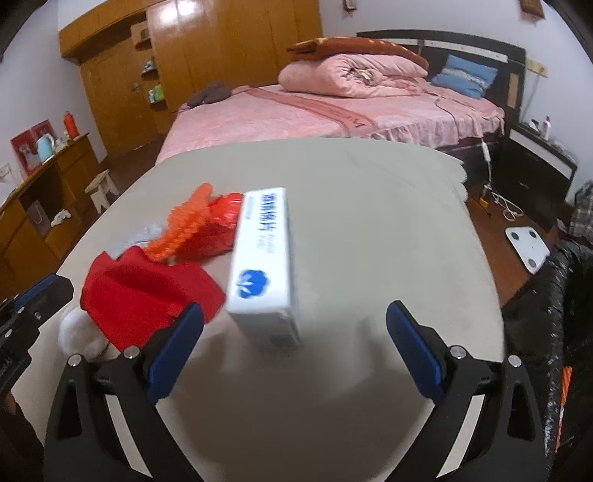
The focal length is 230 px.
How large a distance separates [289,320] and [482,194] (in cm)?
141.4

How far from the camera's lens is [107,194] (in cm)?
158.5

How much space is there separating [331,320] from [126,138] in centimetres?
397.4

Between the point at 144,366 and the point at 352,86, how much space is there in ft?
3.723

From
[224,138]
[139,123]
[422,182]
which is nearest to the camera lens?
[422,182]

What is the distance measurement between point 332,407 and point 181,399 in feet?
0.326

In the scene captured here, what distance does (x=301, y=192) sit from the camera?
10.46 inches

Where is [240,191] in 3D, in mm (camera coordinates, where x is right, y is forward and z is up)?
(-71, 284, 63)

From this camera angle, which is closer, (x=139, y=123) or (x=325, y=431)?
(x=325, y=431)

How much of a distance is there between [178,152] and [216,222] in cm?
59.9

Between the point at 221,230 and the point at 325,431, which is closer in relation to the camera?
the point at 325,431

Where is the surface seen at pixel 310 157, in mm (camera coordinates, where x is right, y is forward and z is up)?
(21, 326, 122)

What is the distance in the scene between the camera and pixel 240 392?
0.397ft

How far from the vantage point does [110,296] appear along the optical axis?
131 mm

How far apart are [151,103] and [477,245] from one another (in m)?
3.513

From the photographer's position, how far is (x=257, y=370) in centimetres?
13.1

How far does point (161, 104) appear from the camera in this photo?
7.799 ft

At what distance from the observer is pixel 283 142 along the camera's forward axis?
379 mm

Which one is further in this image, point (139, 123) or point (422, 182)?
point (139, 123)

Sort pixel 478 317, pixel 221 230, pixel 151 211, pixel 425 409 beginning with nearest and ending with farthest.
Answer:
pixel 425 409
pixel 478 317
pixel 221 230
pixel 151 211

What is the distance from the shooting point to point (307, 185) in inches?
10.80

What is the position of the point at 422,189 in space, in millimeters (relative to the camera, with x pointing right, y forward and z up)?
(153, 249, 62)

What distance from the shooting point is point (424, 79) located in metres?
1.324
